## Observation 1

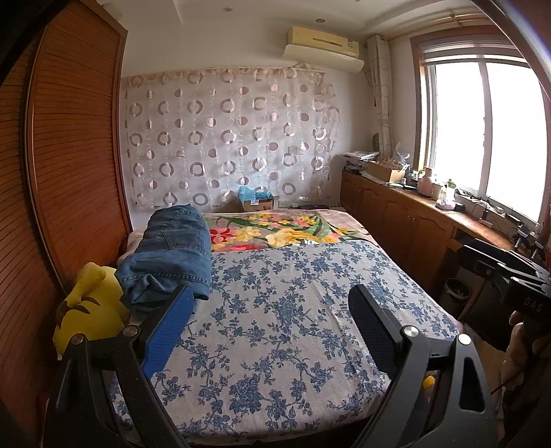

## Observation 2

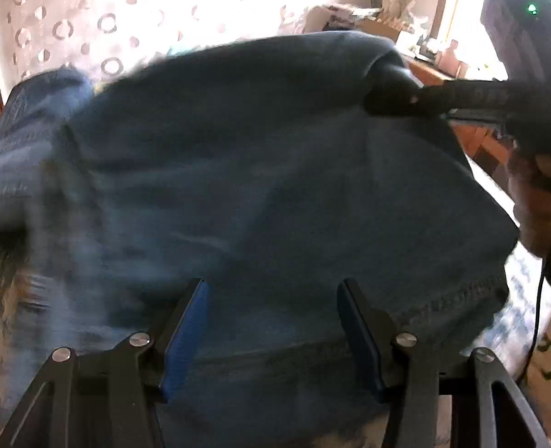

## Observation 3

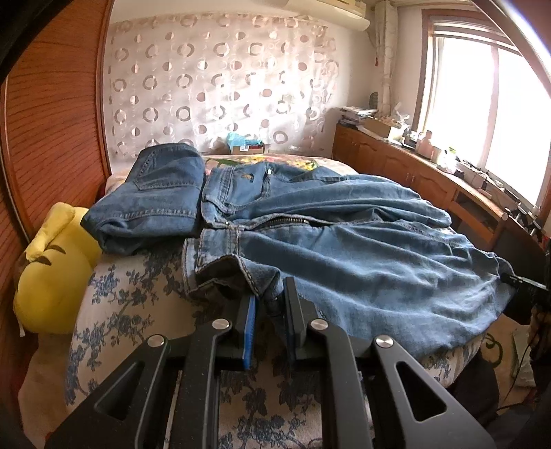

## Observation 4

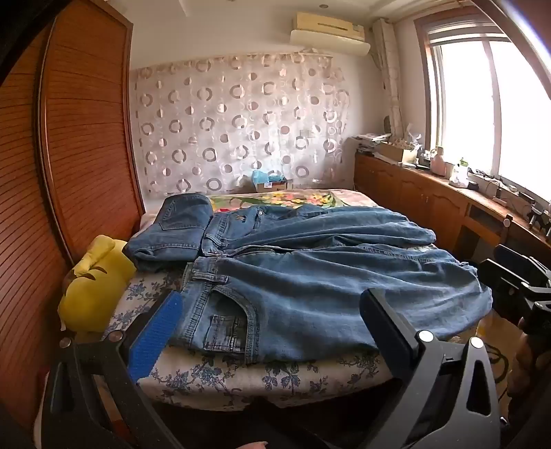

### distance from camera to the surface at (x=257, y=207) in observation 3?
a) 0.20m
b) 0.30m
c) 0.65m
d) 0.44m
b

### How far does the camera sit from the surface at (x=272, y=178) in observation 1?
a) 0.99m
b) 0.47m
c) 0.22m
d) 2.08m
d

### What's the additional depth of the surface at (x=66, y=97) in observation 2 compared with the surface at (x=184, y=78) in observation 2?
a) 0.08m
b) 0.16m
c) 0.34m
a

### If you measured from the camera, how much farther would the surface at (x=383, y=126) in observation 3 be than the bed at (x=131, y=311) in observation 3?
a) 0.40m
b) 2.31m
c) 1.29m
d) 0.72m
c

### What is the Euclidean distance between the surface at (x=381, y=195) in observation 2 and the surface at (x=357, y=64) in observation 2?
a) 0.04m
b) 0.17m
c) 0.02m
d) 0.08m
d

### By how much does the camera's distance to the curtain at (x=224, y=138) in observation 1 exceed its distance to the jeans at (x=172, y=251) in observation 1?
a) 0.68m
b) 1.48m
b

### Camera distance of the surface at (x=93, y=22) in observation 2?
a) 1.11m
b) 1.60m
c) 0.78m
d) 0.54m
a

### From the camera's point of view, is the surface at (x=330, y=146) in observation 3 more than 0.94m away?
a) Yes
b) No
a

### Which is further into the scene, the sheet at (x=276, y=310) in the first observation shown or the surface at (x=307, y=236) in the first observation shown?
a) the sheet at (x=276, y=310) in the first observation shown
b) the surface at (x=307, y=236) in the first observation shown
b

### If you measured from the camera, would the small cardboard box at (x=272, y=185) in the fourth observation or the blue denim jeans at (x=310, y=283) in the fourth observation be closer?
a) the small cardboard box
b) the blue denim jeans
b

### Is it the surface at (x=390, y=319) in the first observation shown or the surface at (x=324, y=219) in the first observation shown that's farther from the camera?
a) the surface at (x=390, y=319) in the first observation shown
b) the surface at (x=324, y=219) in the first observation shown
b

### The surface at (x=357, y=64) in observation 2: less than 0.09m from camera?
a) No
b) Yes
a

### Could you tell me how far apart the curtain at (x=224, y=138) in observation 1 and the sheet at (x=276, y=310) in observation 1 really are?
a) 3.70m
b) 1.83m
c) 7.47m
b

